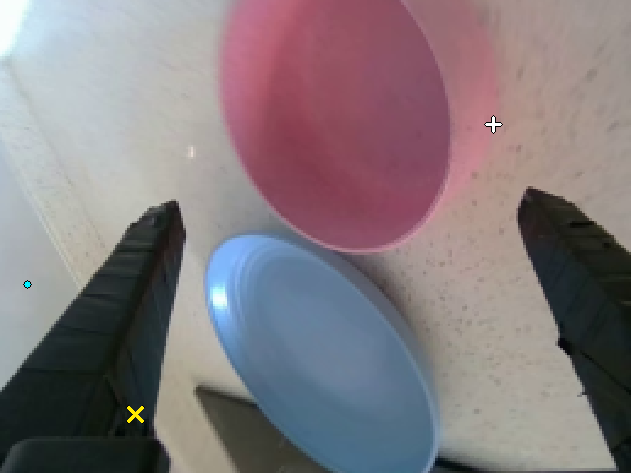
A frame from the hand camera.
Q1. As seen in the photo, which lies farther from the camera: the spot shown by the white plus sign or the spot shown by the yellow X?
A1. spot shown by the white plus sign

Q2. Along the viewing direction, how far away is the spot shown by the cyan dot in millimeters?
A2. 528

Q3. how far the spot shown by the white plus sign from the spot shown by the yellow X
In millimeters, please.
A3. 170

